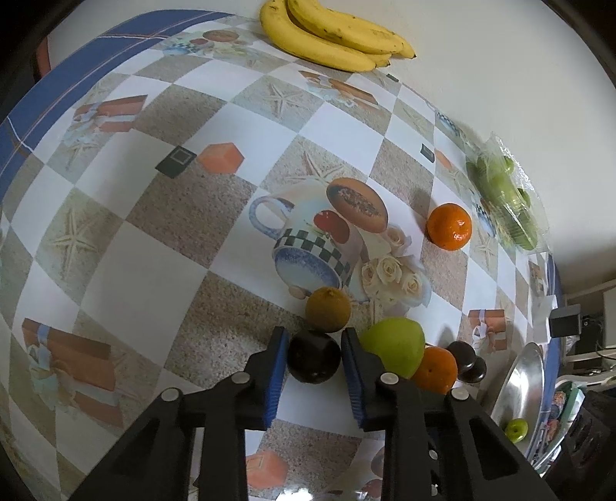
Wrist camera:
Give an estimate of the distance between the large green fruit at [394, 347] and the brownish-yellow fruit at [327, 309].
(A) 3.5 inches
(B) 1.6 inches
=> B
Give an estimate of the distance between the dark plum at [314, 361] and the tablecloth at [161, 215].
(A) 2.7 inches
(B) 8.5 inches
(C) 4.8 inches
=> C
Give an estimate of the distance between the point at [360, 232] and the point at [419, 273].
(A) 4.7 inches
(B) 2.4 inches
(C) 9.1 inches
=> B
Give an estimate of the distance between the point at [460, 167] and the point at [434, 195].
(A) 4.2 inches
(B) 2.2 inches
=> A
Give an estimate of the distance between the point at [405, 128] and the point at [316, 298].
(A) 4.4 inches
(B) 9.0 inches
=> B
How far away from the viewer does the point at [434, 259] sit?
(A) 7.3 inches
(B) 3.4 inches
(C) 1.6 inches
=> A
